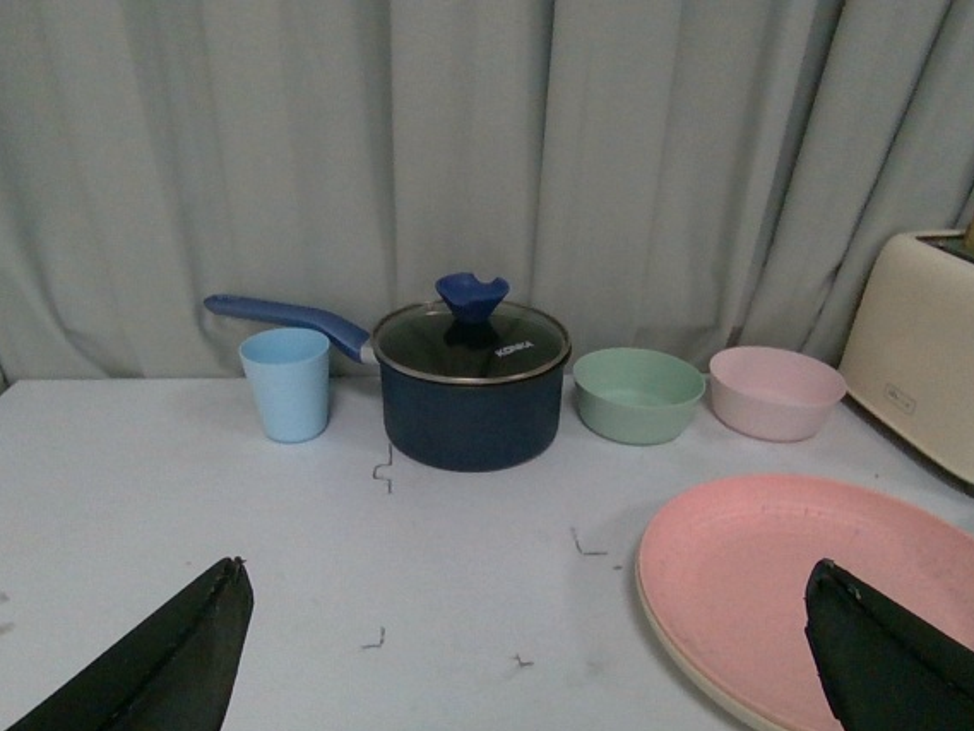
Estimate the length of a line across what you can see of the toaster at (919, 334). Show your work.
Physical size: about 19.2 cm
Edge pixels: (919, 235), (919, 451)
Size in pixels = 451 - 235 = 216 px
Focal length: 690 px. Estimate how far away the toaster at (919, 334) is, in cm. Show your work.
Depth = focal length * physical size / size in pixels = 690 * 19.2 / 216 = 61.3 cm
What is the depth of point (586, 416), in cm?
63.3
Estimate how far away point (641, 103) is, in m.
0.549
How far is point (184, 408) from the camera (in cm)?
67.6
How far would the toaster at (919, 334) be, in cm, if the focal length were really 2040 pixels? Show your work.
Depth = focal length * physical size / size in pixels = 2040 * 19.2 / 216 = 181.3 cm
